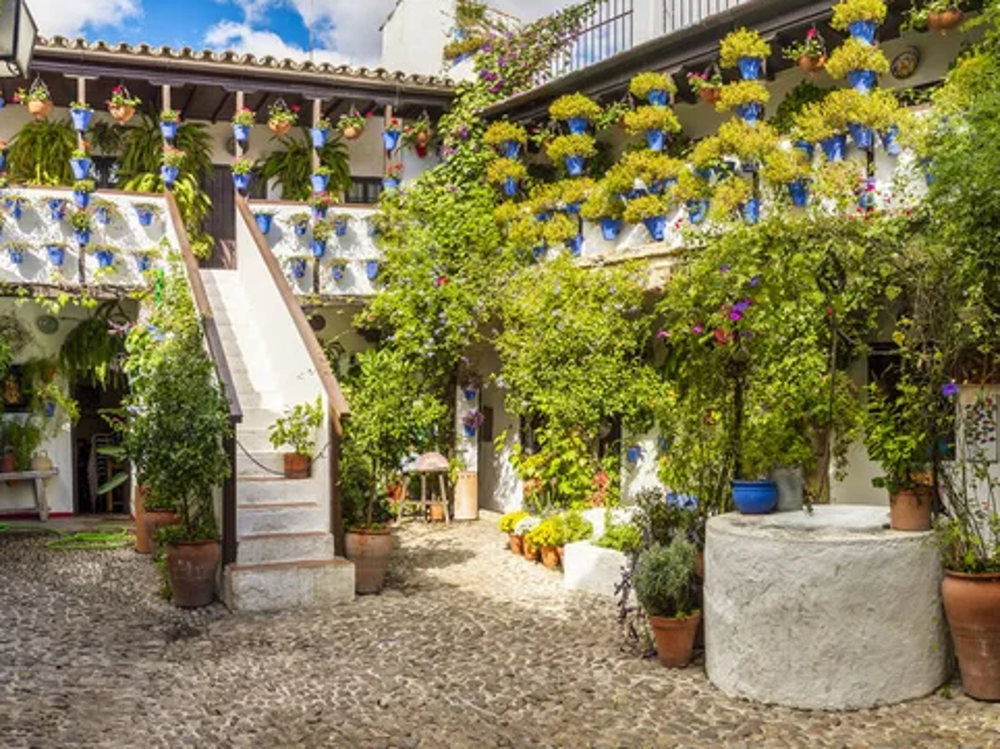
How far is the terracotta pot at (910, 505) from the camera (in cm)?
617.2
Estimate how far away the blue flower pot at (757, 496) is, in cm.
676.6
